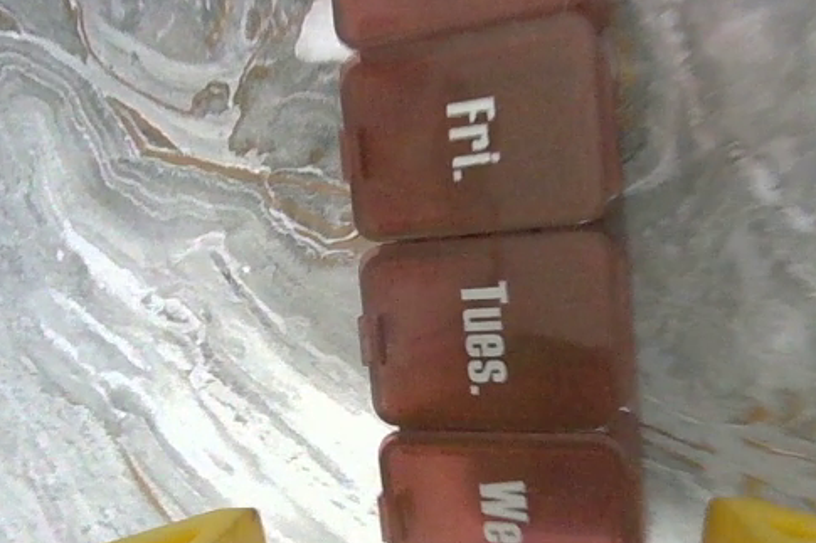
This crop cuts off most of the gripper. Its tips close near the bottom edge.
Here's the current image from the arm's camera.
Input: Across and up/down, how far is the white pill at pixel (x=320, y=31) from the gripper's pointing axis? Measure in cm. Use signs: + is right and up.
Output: -3.0, 6.3
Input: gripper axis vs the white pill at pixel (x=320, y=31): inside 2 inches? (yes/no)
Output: no
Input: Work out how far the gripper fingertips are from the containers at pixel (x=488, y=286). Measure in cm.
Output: 3.5
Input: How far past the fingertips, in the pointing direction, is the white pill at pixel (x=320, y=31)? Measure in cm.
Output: 6.3
